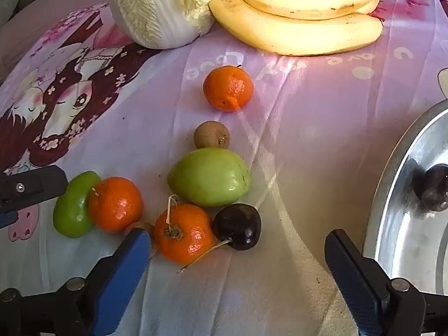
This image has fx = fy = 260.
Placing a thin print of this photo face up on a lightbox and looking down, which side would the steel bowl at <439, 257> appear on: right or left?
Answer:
right
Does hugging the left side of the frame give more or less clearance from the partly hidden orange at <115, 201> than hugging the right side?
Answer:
less
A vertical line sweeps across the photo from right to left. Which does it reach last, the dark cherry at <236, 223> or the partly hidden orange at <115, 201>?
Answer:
the partly hidden orange
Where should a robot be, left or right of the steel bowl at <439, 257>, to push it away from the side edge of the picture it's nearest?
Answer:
right
